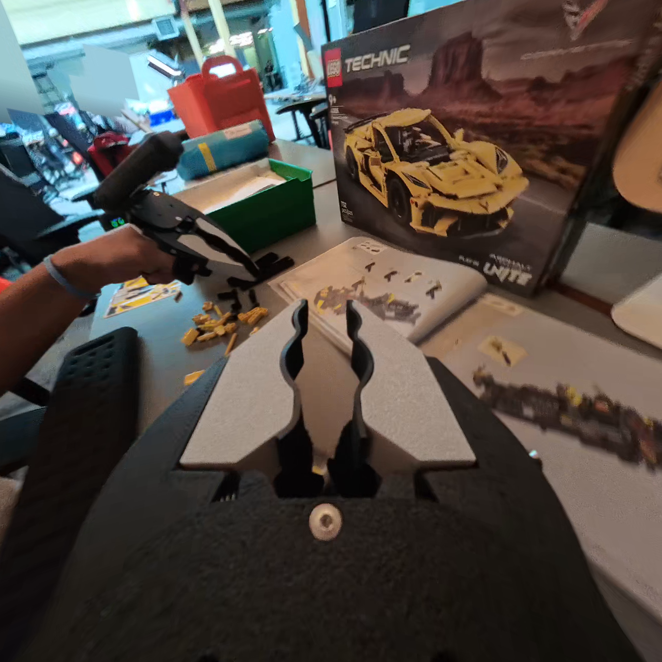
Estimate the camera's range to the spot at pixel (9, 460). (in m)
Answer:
roughly 0.335 m
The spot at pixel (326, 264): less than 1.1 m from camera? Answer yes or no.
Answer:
yes
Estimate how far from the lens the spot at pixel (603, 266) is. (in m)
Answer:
roughly 0.350 m
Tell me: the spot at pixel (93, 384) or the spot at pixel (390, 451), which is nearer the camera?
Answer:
the spot at pixel (390, 451)
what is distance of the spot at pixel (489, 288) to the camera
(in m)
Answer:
roughly 0.361 m
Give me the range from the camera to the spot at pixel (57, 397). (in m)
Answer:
roughly 0.336 m
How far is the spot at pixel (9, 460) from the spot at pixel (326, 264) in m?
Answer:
roughly 0.487 m
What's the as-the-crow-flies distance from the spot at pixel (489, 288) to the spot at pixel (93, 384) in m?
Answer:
roughly 0.509 m
